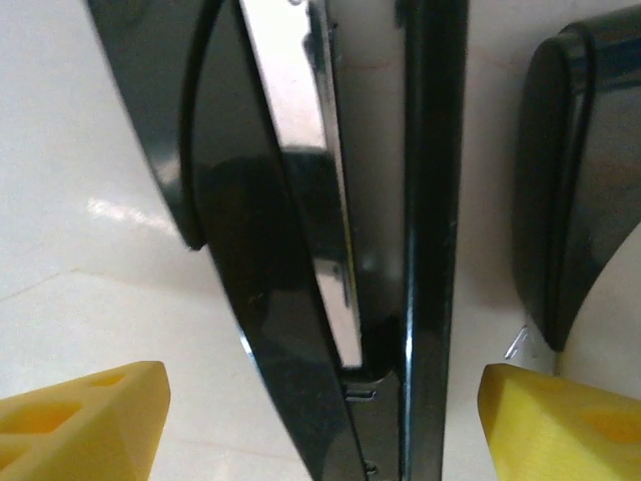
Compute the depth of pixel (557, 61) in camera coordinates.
The range from the camera to pixel (557, 61) is 2.8 inches.

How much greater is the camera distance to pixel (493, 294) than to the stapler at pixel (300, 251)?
Measured from the camera, pixel (493, 294) sits behind the stapler at pixel (300, 251) by 1.4 inches.

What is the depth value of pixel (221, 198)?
Relative to the camera, pixel (221, 198) sits at a depth of 2.7 inches.

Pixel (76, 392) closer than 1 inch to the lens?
No

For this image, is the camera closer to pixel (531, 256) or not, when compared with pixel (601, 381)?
Yes

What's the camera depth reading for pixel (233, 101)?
From where the picture was taken, pixel (233, 101) is about 2.4 inches away.

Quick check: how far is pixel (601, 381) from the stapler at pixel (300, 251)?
The real-world distance between pixel (601, 381) and the stapler at pixel (300, 251) is approximately 4.2 inches.

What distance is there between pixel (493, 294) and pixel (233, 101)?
A string stretched from pixel (493, 294) to pixel (233, 101) would measure 3.4 inches.

